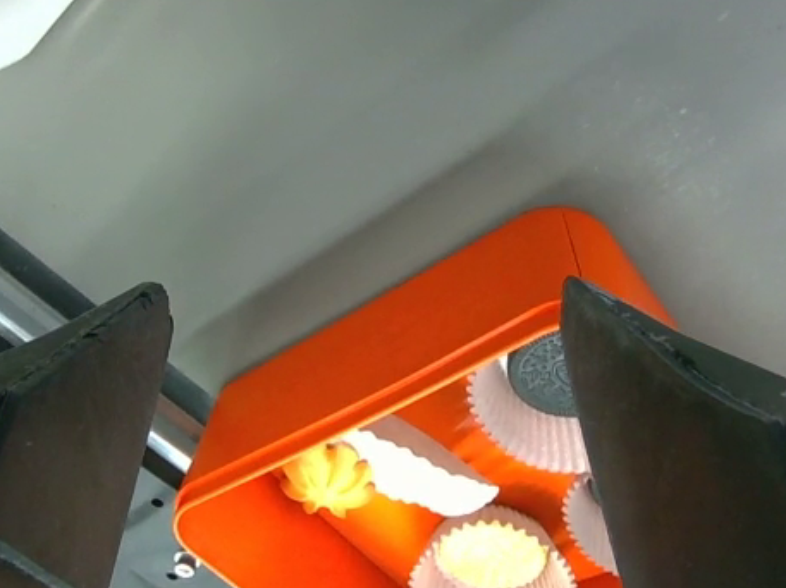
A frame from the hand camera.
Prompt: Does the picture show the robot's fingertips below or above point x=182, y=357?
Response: above

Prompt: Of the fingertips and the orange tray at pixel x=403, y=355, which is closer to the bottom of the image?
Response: the orange tray at pixel x=403, y=355

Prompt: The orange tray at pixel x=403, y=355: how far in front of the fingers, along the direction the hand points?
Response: 20 mm

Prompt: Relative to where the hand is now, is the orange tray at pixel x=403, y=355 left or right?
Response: right

